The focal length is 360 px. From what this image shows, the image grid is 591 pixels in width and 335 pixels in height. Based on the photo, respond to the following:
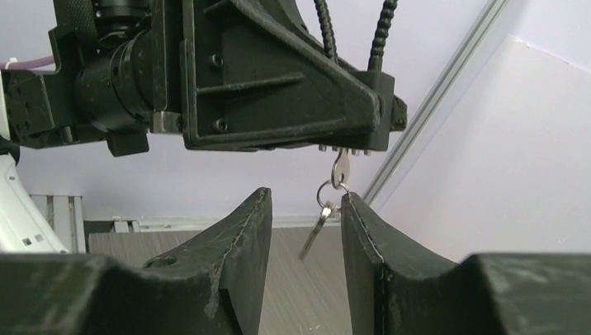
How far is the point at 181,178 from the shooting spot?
720 mm

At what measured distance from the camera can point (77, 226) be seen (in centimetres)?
59.1

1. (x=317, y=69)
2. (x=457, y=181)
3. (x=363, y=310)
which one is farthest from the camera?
(x=457, y=181)

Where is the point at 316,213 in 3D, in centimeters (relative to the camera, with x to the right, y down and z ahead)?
(6.0, 12.7, 100.0)

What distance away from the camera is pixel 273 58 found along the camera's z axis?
0.15 metres

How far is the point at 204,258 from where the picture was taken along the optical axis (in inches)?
3.07

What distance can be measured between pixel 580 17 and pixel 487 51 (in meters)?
0.19

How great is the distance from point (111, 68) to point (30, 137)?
0.323 feet

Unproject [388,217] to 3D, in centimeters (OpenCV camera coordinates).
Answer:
(26.8, 14.3, 101.9)

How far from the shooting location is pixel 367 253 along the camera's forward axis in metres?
0.08

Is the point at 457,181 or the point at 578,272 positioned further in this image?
the point at 457,181

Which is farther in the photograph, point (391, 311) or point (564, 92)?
point (564, 92)

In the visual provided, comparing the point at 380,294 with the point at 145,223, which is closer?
the point at 380,294

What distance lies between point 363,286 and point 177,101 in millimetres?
125

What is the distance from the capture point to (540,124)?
0.73 m

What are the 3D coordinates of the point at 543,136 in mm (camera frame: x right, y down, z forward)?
(526, -65, 725)

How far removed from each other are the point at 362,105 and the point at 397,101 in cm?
2.8

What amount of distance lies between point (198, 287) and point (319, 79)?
10.4 cm

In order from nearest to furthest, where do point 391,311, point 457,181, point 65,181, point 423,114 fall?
point 391,311 < point 65,181 < point 457,181 < point 423,114

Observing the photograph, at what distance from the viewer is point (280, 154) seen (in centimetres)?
80.1

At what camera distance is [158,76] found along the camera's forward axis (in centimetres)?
16.9

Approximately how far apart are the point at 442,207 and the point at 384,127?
0.83 metres

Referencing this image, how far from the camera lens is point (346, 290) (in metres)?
0.74
